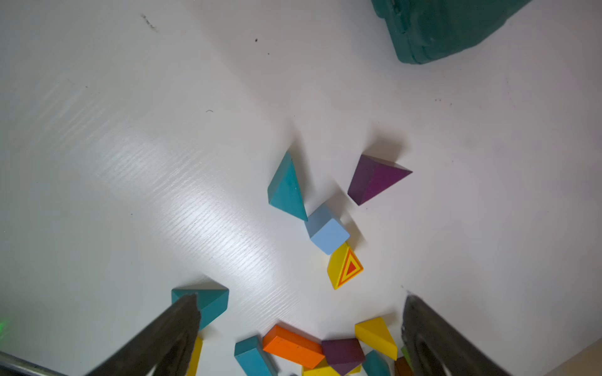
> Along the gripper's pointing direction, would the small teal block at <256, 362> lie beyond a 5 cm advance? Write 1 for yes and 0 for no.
1
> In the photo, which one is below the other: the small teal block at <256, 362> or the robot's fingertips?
The small teal block at <256, 362>.
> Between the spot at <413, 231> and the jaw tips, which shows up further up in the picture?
The spot at <413, 231>.
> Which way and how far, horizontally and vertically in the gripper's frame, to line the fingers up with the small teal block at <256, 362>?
Left: 5.7 cm / down: 22.0 cm.
